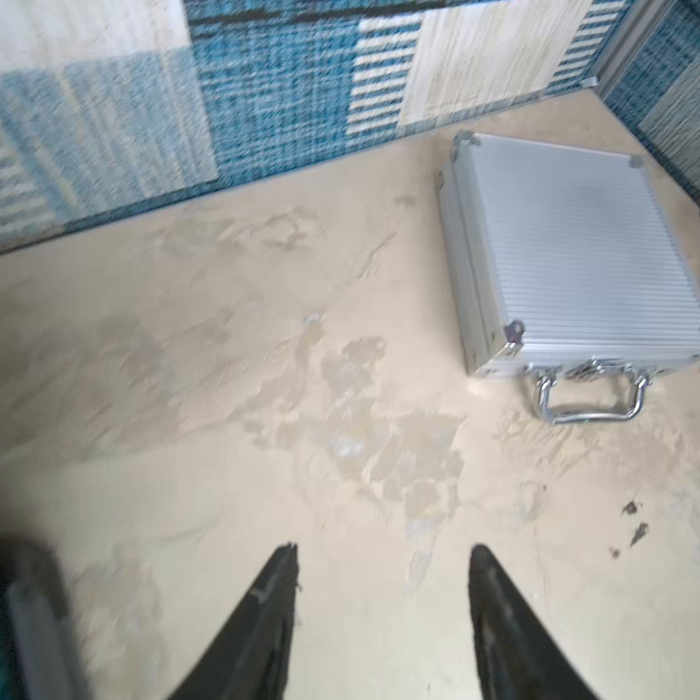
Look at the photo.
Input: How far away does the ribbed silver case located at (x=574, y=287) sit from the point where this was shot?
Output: 31.2 centimeters
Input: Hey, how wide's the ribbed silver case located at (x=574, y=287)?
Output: 21.1 centimeters
